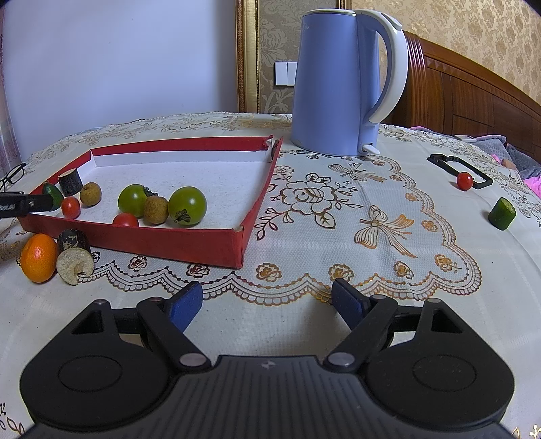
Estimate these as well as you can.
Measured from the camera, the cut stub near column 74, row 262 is 15.2cm away.
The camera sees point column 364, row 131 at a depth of 33.4cm.
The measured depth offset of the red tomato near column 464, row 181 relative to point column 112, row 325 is 21.0cm.
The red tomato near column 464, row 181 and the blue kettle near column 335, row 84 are 23.1cm apart.
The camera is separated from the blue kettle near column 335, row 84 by 30.4cm.
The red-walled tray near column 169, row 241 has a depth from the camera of 17.0cm.
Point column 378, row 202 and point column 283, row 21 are 77.9cm apart.
